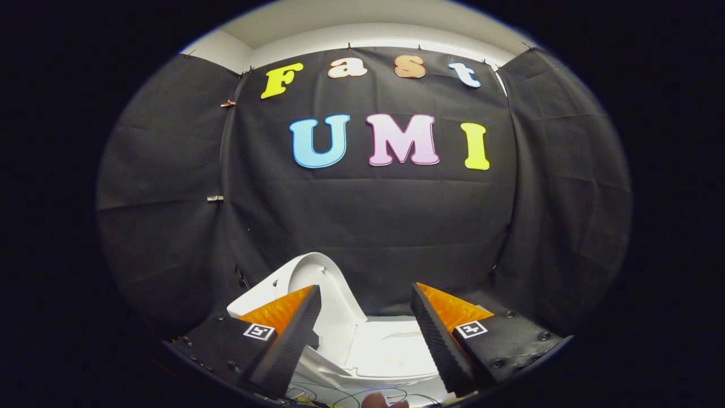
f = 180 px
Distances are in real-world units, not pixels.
What's the length of the vector from pixel (358, 139) to pixel (371, 146)?
That's roughly 7.7 cm.
the depth at pixel (255, 92)?
Pixel (255, 92) sits about 77.0 cm away.
Judge whether pixel (347, 212) lies more than 50 cm away from the camera. Yes or no?
yes
Please verify whether the lens is less than 50 cm from pixel (405, 127). Yes or no?
no
Which is closer to the camera if you compare pixel (337, 156) and pixel (372, 296)?
Pixel (337, 156), by the look of it.
what depth is pixel (358, 139) at
Its depth is about 84.4 cm.
